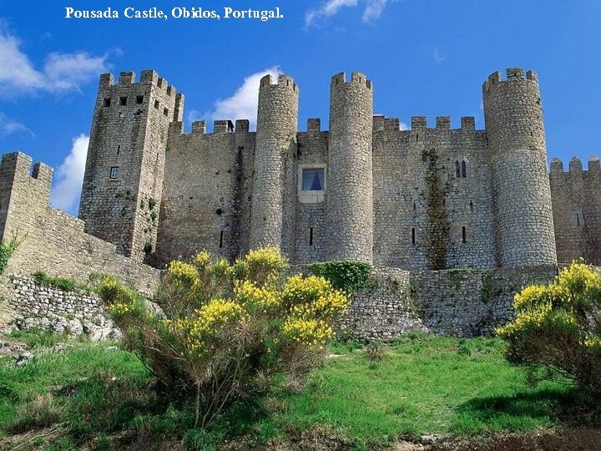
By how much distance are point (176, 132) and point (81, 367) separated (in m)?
19.1

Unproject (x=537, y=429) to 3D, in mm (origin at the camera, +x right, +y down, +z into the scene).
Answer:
(4910, 4235, 14039)

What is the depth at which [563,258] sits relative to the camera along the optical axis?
32.5 m

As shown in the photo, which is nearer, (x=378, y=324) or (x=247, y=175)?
(x=378, y=324)

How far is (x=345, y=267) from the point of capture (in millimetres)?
25984

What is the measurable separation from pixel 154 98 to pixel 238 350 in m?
21.8

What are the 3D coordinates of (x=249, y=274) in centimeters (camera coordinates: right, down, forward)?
(-136, 132, 1828)

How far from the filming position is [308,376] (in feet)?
56.6

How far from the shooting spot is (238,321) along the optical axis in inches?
580

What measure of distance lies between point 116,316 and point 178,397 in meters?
2.42

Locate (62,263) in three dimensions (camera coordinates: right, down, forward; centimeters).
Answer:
(-831, 132, 2359)

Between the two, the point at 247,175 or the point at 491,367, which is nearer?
the point at 491,367

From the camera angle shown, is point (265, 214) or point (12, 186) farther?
point (265, 214)

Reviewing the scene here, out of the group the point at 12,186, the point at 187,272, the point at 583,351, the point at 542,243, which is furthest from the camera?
the point at 542,243

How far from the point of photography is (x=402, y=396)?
16938 mm

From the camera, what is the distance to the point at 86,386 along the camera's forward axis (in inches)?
648

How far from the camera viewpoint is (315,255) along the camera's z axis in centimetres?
3144

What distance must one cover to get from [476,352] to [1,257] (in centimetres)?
1524

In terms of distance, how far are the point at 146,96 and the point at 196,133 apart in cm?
315

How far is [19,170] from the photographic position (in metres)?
22.8

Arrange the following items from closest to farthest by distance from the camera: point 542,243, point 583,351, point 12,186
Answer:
point 583,351 < point 12,186 < point 542,243

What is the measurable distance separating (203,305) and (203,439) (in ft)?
10.8

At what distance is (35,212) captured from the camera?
23.1 m
